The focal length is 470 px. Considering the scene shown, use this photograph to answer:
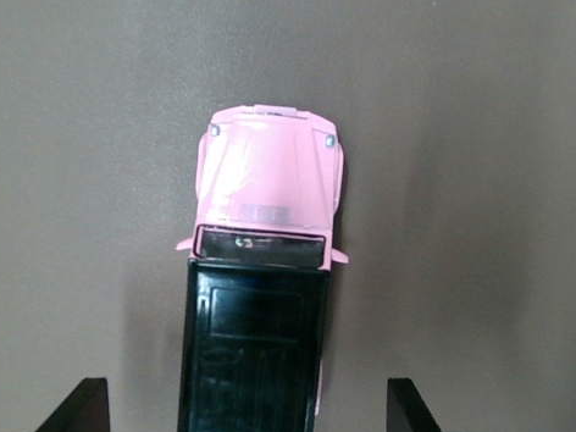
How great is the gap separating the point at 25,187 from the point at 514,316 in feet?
0.654

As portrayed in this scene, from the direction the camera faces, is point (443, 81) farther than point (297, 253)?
Yes

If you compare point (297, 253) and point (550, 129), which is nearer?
point (297, 253)

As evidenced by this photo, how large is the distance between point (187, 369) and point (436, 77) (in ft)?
0.451

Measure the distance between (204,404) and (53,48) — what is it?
5.52 inches

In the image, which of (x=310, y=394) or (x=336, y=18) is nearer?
(x=310, y=394)

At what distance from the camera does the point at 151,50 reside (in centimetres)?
17.6

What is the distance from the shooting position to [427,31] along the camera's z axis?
178 mm

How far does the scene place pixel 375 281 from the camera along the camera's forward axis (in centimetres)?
18.8

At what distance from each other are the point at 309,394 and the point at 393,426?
27 mm

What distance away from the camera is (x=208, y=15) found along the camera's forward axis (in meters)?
0.175

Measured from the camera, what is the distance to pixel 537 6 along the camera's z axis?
17.8cm

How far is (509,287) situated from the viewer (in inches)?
7.45

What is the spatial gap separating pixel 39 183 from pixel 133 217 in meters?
0.039

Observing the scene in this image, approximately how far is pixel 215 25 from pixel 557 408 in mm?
204

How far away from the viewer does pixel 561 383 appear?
19.4 cm

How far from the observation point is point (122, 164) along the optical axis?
0.592 feet

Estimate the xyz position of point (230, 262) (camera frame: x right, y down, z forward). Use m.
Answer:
(-0.018, 0.014, 0.145)

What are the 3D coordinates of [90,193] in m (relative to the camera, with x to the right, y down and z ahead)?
(-0.076, -0.009, 0.181)

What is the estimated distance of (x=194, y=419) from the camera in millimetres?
148

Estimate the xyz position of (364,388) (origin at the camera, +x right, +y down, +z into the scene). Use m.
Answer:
(0.031, 0.070, 0.192)
